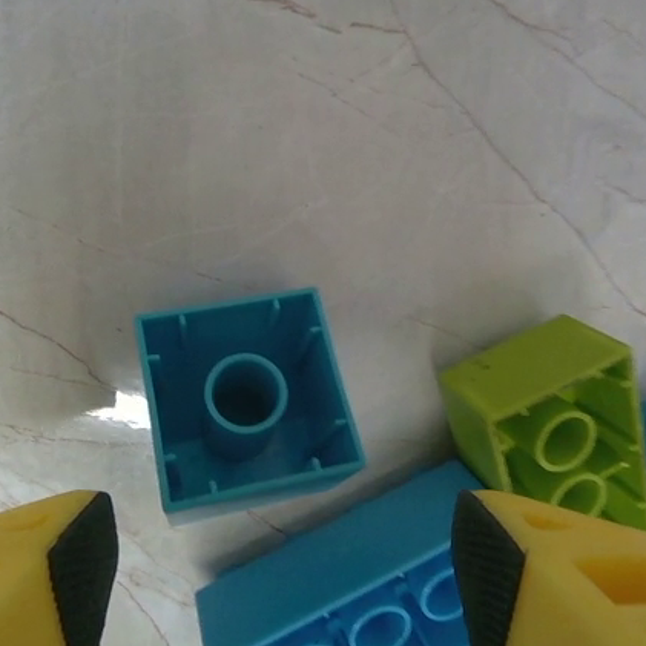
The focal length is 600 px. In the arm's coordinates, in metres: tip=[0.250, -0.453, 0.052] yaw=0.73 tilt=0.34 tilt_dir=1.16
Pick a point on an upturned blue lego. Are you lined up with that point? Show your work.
Upturned blue lego: pixel (247, 401)
Where the gripper would land: (258, 471)
Error right in the picture: about 0.001 m
Error up in the picture: about 0.009 m
Picture right, in the arm's axes = (cos(yaw), sin(yaw)) = (cos(0.73), sin(0.73)) = (0.745, 0.667)
Picture up, in the arm's axes = (-sin(yaw), cos(yaw)) = (-0.667, 0.745)
Move = error right * picture right + error up * picture up = 0.001 * (0.745, 0.667) + 0.009 * (-0.667, 0.745) = (-0.005, 0.007) m
New position = tip + move = (0.250, -0.453) + (-0.005, 0.007) = (0.245, -0.446) m
Distance to move = sqrt((-0.005)^2 + 0.007^2) = 0.009 m
Lined up (within 0.02 m)? 0.009 < 0.02, so yes
